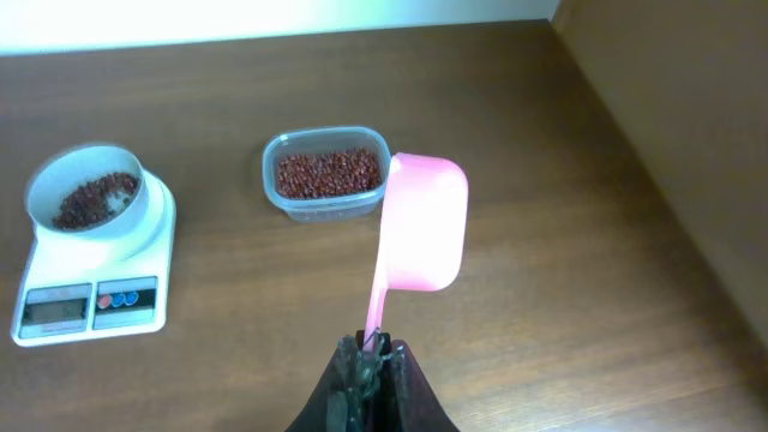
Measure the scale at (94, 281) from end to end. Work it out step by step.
Real size ≈ 22.4 cm
Edge pixels: (86, 339), (106, 147)
Apparent size = √((106 - 86)² + (339 - 147)²) = 193 px
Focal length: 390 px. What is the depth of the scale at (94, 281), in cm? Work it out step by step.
Depth = focal length · real size / apparent size = 390 · 22.4 / 193 = 45.3 cm
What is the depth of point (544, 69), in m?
0.732
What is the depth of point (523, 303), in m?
0.496
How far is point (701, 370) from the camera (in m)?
0.468
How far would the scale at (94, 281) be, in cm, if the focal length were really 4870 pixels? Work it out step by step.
Depth = focal length · real size / apparent size = 4870 · 22.4 / 193 = 565.2 cm
